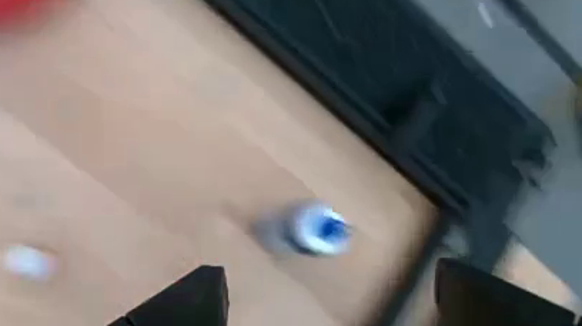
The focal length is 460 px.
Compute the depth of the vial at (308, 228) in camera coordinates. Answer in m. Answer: 0.309
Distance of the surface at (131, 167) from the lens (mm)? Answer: 336
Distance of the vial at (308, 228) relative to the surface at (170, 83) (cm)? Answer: 15.3
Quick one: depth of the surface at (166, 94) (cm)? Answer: 35.1
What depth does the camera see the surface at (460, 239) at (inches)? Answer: 16.0
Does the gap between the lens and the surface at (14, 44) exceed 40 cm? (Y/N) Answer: N
